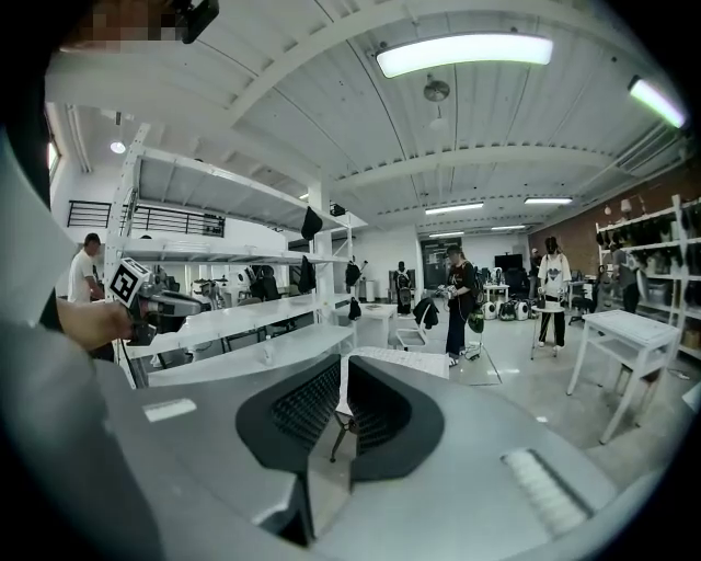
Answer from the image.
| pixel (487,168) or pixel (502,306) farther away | pixel (502,306) |
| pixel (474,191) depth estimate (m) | 2.76 |
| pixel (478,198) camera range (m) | 3.06 |
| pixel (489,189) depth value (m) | 2.56 |
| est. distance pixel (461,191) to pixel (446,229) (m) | 1.95 |
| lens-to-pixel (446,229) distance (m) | 4.66 |
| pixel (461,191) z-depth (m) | 2.86 |
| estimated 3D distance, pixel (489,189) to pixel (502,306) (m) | 2.50 |
